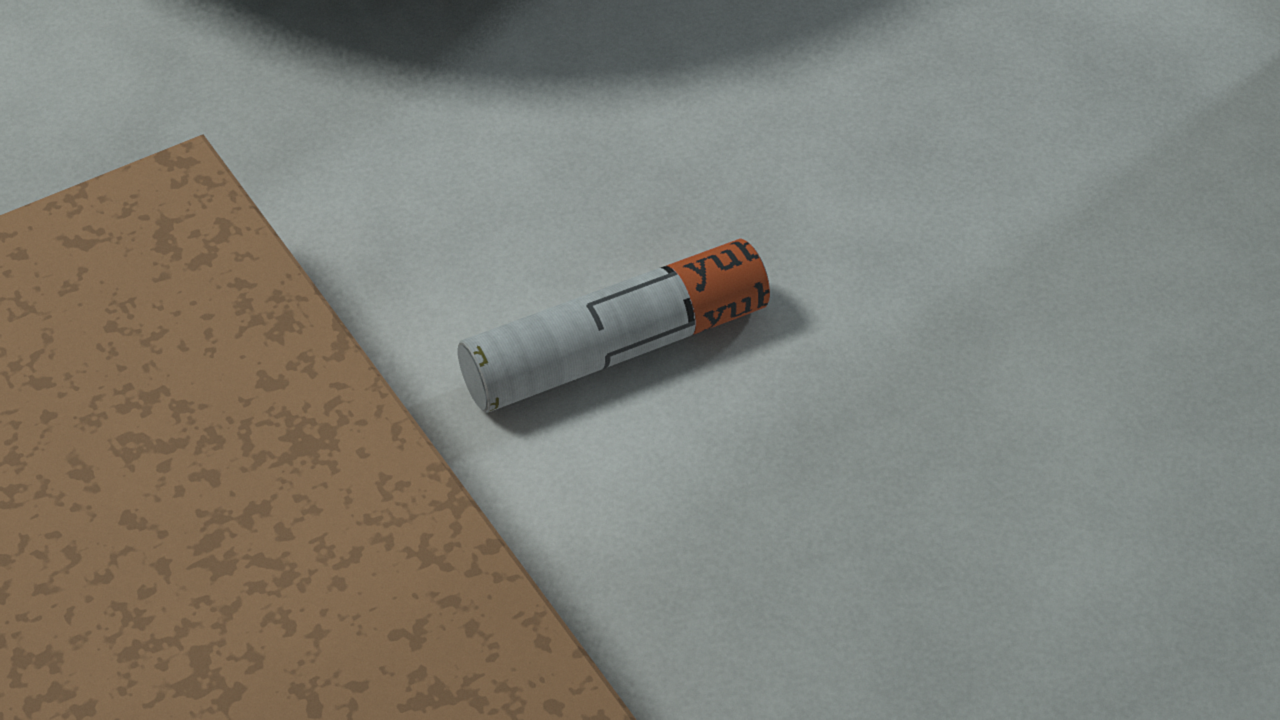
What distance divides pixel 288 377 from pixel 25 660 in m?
0.049

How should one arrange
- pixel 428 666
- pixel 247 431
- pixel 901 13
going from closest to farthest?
pixel 428 666
pixel 247 431
pixel 901 13

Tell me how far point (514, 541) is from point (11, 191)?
3.98 inches

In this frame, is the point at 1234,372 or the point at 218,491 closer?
the point at 218,491

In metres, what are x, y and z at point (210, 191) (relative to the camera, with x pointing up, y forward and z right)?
(0.023, 0.295, -0.059)

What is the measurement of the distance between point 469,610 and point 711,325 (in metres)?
0.070

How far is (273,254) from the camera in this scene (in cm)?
28.7

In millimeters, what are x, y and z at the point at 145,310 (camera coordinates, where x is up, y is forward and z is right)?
(6, 281, -64)

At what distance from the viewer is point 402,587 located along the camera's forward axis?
25.2 centimetres

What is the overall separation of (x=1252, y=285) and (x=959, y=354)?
0.046m

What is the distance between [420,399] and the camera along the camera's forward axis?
29.9 cm

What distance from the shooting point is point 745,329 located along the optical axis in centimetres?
30.8

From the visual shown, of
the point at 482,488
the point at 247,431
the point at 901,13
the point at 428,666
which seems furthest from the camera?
the point at 901,13

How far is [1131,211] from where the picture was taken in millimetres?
324

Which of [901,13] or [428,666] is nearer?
[428,666]

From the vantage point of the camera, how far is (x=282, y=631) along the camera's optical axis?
24.8cm

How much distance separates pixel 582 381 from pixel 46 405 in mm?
73

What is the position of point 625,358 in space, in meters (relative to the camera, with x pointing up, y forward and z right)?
(0.000, 0.299, -0.002)

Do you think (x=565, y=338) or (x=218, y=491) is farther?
(x=565, y=338)

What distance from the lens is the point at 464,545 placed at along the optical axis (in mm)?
256

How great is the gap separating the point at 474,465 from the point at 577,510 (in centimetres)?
1.6

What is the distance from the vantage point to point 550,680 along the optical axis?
244mm

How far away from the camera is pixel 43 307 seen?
28.1 cm
